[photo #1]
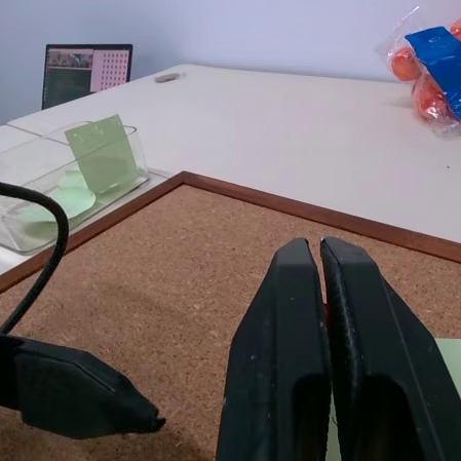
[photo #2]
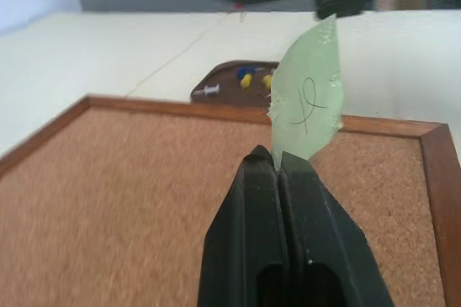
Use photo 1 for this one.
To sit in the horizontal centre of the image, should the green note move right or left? right
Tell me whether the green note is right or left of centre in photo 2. right
